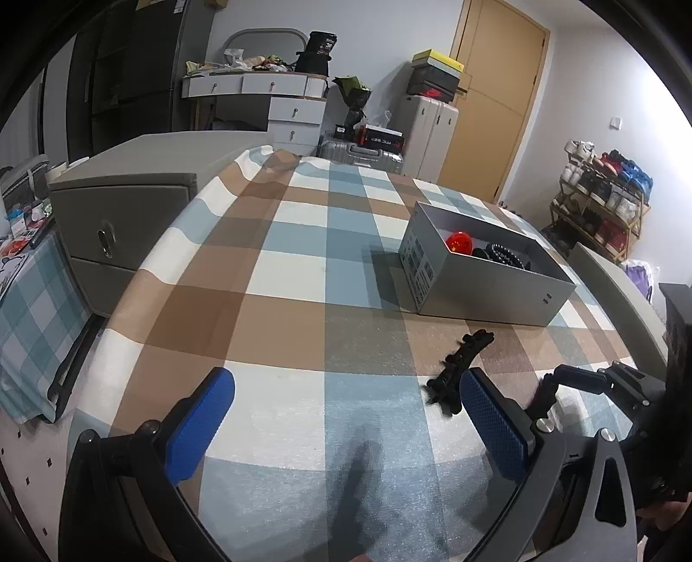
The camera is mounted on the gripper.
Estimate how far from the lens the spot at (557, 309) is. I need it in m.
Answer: Its depth is about 0.229 metres.
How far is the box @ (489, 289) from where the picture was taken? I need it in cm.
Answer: Somewhere near 20.4 centimetres.
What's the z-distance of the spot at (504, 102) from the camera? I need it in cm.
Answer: Somewhere near 154.9 centimetres.
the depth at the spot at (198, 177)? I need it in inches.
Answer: Roughly 10.5 inches from the viewpoint.
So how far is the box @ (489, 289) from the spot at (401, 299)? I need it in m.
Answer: The distance is about 0.079 metres.
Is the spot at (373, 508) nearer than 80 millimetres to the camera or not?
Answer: nope
